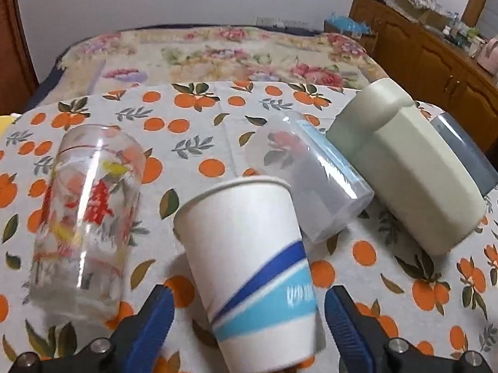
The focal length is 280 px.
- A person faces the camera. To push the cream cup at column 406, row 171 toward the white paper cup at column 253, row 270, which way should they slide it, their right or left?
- right
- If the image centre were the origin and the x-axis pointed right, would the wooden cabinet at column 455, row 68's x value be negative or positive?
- positive
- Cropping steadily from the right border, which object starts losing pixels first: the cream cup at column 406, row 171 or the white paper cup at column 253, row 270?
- the cream cup
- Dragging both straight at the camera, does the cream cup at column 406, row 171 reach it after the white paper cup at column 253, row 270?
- yes
